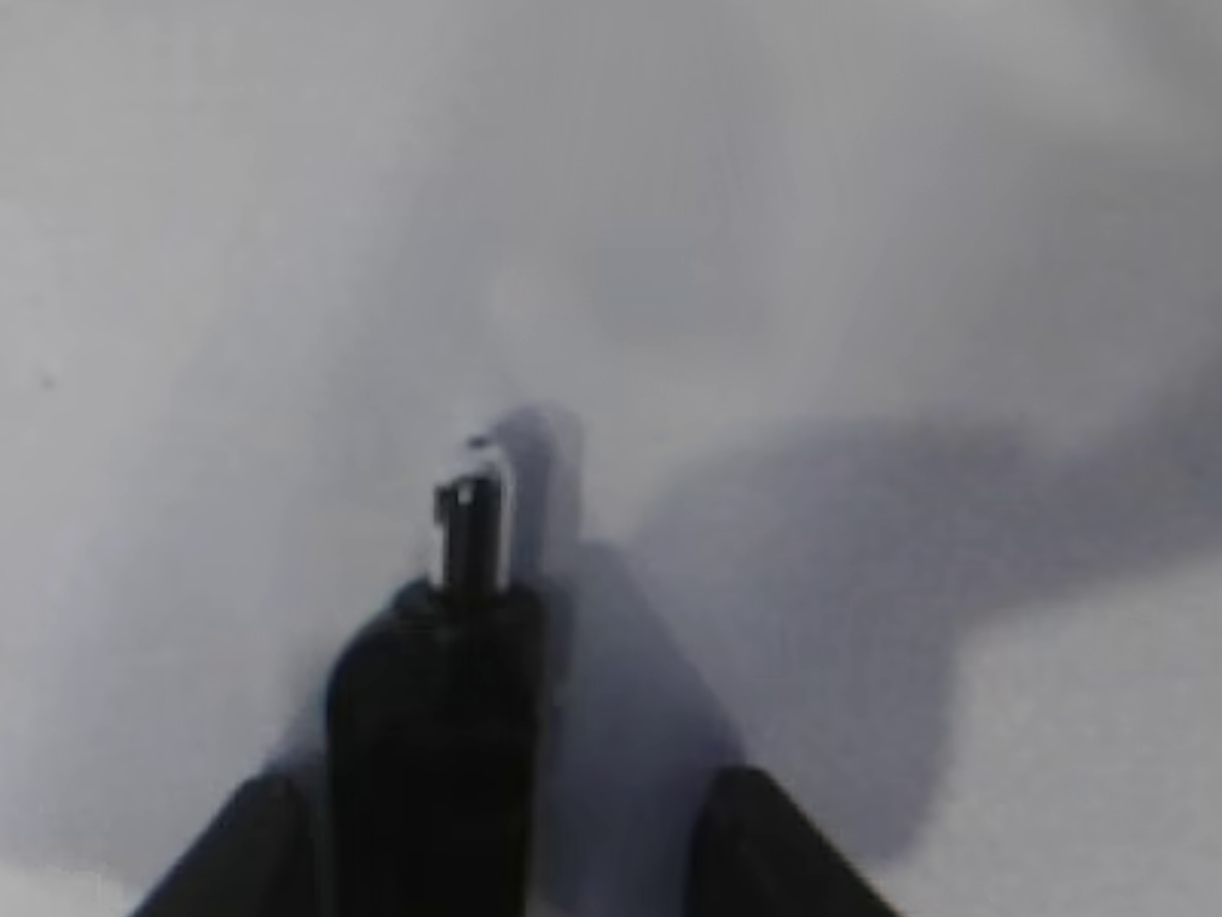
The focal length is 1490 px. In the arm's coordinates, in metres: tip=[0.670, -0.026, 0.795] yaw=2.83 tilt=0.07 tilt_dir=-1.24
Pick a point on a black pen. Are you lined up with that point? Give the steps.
Black pen: at (435, 900)
Going straight down, the gripper lands at: (492, 815)
Gap right in the image ≈ -0.004 m
Gap up in the image ≈ 0.000 m
Image right, in the arm's axes = (cos(yaw), sin(yaw)) = (cos(2.83), sin(2.83)) = (-0.952, 0.307)
Image up, in the arm's axes = (-sin(yaw), cos(yaw)) = (-0.307, -0.952)
Move = gap right · image right + gap up · image up = -0.004 · (-0.952, 0.307) + 0.000 · (-0.307, -0.952) = (0.004, -0.001) m
Target = tip + move = (0.670, -0.026) + (0.004, -0.001) = (0.674, -0.027) m
Length of the move = √(0.004² + (-0.001)²) = 0.004 m
Lined up (within 0.02 m)? 0.004 < 0.02, so yes
